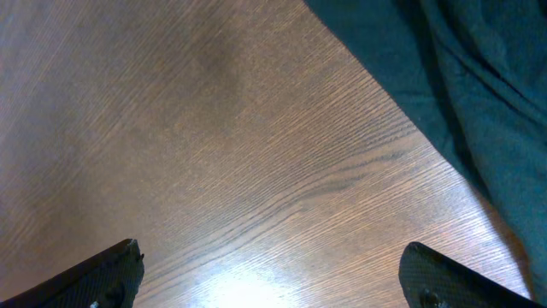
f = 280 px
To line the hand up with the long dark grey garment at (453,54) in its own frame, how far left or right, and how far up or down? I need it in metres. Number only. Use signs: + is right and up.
0.120, 0.055
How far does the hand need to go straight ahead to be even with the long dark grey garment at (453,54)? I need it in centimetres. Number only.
12.2
